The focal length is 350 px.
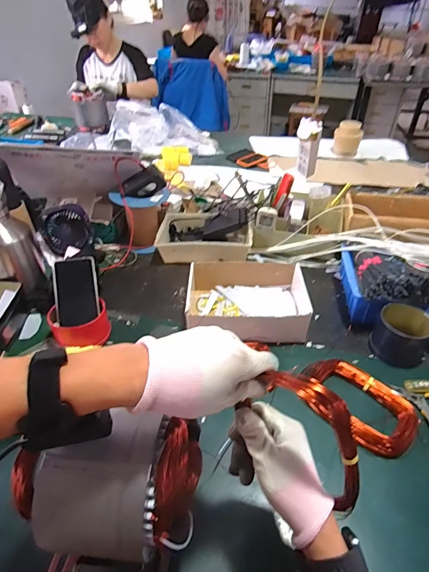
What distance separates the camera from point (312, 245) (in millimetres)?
867

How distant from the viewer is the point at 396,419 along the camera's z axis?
21.82 inches

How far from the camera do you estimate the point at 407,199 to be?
881mm

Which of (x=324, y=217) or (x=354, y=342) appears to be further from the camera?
(x=324, y=217)

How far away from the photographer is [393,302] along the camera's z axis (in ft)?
2.14

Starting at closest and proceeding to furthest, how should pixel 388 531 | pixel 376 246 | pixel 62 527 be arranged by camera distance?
pixel 62 527 → pixel 388 531 → pixel 376 246

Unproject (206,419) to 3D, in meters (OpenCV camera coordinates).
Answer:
(-0.011, 0.217, 0.557)

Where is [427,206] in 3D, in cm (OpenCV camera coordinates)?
(55.3, -20.5, 87.1)

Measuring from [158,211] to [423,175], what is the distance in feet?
3.44

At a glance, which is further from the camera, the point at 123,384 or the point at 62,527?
the point at 62,527

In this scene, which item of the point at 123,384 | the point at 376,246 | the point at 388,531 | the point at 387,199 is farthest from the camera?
the point at 387,199

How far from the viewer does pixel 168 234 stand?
94.3cm

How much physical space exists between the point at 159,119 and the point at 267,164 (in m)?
0.48

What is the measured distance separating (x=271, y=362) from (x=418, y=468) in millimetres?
361

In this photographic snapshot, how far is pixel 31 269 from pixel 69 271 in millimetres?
140

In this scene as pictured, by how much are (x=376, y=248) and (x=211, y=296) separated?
38.2 centimetres

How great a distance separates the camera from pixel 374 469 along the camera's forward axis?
1.646 ft

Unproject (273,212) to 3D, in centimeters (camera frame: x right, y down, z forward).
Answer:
(14.6, -18.0, 84.2)

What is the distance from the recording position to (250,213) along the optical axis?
2.983 ft

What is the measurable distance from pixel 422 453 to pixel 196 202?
830 mm

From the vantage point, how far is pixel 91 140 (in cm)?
146.2

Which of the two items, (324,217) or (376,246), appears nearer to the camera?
(376,246)

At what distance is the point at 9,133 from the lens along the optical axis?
163.7 cm
